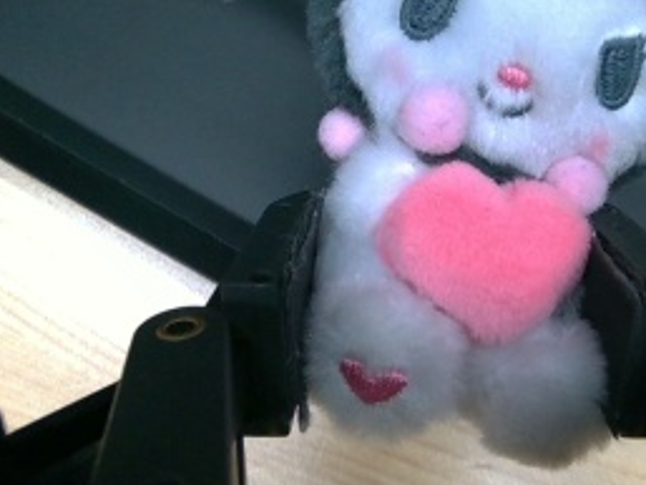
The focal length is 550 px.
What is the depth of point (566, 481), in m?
0.15
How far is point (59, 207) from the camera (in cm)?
14.9
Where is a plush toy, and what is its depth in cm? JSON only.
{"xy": [506, 26], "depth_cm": 7.1}
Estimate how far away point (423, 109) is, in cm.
7.2
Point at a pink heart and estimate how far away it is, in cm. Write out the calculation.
Pixel: (486, 245)
Edge pixels: (416, 182), (560, 300)
Size in pixels = sqrt((560 - 416)**2 + (300 - 182)**2) = 186 px
Real size ~ 2.6 cm
Distance from the camera = focal length * real size / size in pixels = 550 * 2.6 / 186 = 7.7 cm
